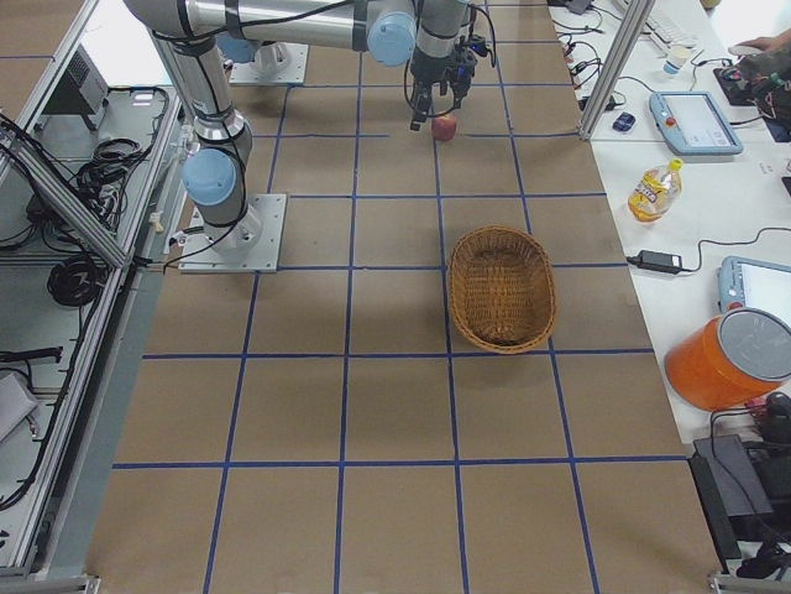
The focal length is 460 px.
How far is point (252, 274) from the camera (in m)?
1.174
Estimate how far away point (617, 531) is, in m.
0.878
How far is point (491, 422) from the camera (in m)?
0.983
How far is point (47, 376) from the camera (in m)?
1.721
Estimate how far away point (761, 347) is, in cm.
92.3
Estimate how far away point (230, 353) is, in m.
1.065
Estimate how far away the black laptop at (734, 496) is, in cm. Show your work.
Edge pixels: (701, 507), (766, 485)
True size: about 13.6 cm
Apparent size = sqrt((766 - 701)^2 + (507 - 485)^2) = 69 px
Depth = focal length * true size / apparent size = 460 * 13.6 / 69 = 90.7 cm
